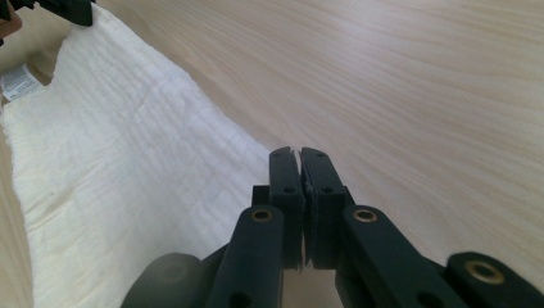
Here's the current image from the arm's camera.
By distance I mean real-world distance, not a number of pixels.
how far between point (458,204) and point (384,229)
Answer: 91 mm
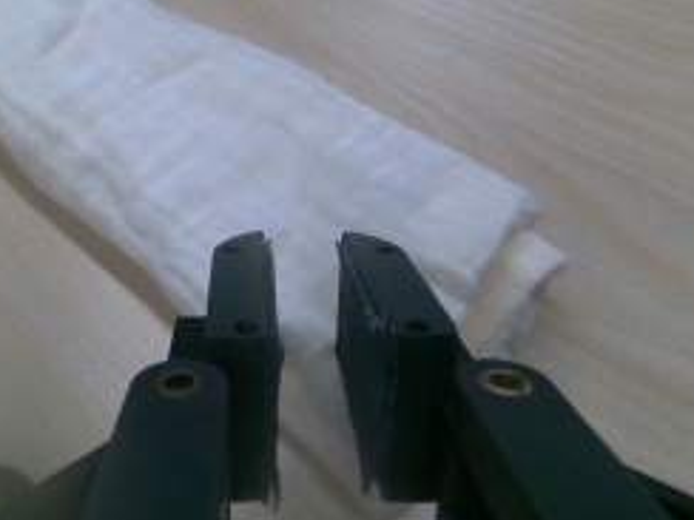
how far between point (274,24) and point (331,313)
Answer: 132 mm
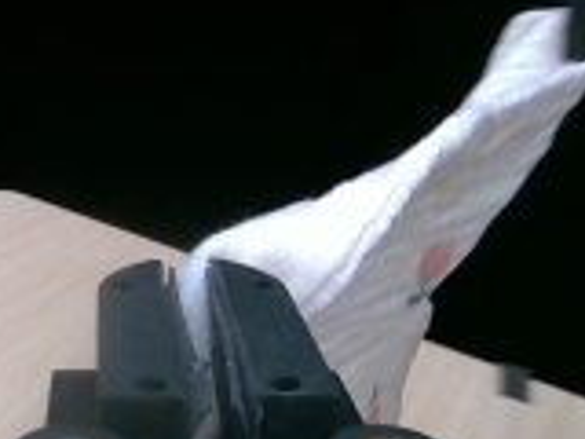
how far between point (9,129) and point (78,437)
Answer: 1368 mm
